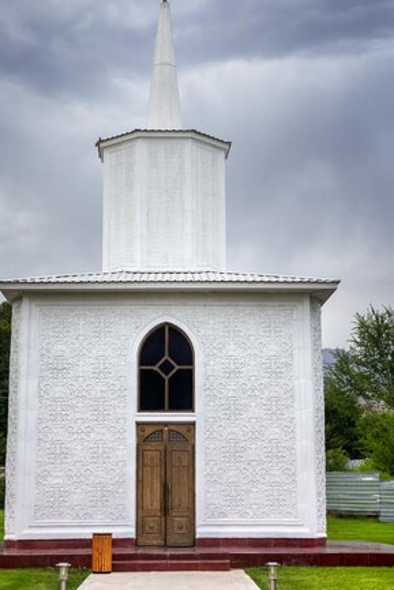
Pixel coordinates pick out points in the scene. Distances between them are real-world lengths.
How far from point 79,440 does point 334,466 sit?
23.0 metres

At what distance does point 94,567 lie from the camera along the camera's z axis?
1610 cm

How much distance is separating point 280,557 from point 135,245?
8379mm

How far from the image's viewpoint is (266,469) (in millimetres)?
18952

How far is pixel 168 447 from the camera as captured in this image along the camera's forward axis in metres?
19.1

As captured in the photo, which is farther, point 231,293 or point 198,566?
point 231,293

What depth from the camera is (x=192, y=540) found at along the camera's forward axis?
18.8m

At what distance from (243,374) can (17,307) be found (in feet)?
16.3

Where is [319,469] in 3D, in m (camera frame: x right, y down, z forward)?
(2.48, 3.53, 19.16)

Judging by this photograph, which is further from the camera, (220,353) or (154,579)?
(220,353)

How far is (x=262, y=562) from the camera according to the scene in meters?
17.1

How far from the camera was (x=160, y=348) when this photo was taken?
19.5m

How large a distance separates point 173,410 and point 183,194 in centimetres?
576

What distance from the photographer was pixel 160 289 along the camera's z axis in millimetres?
19343

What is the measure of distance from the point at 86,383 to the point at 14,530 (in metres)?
3.19

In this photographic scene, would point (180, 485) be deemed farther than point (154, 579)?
Yes

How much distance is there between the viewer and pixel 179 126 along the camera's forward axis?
23.3m

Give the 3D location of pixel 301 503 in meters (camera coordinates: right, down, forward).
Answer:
(2.08, 4.13, 18.81)

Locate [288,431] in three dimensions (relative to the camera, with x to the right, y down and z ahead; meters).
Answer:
(1.85, 2.76, 19.12)

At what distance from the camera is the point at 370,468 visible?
36.6m

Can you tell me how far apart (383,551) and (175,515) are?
4.08 meters
